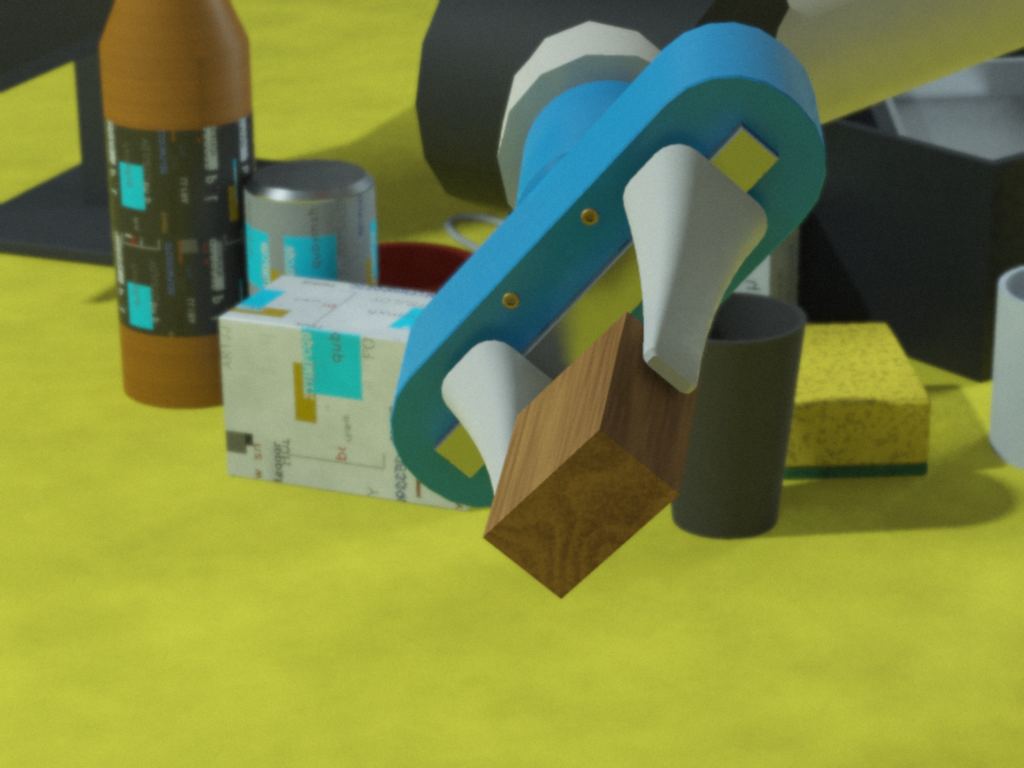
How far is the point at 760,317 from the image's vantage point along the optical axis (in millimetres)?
1186

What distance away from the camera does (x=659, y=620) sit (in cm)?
109.5

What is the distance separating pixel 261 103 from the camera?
191.7 cm

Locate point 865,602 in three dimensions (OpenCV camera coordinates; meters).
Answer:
(0.153, 0.095, 1.109)

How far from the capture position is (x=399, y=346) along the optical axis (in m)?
1.187

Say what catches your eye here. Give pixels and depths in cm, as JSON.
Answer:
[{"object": "cup", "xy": [742, 419], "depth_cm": 114.4}, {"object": "block", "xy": [590, 461], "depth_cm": 60.3}]

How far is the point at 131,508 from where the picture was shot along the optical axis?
121.2 cm

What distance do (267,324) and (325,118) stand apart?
0.685m

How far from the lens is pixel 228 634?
1086 mm

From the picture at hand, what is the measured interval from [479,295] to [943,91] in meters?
0.916

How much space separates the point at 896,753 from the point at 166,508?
15.54 inches

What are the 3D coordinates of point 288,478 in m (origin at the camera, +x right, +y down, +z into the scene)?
(-0.108, 0.046, 1.235)

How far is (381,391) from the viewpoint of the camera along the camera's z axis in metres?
1.199

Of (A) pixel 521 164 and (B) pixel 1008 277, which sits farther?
(B) pixel 1008 277

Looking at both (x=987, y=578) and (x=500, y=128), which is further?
(x=987, y=578)

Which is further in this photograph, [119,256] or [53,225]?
[53,225]

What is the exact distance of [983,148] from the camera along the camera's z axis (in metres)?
1.532

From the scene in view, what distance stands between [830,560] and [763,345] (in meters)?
0.104
